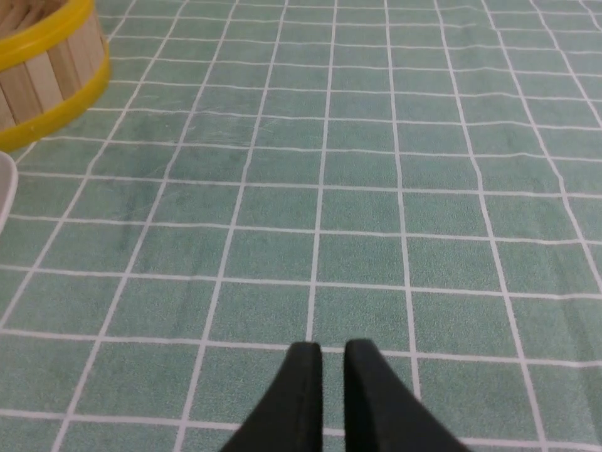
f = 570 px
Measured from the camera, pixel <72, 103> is 16 inches away.
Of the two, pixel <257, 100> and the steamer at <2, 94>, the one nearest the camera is the steamer at <2, 94>.
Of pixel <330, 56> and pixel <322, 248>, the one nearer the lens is pixel <322, 248>.
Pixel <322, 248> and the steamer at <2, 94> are 9 inches apart.
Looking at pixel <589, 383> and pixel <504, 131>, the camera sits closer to pixel <589, 383>.
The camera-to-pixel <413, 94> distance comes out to 17 inches.
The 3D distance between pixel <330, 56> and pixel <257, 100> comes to 4 inches.
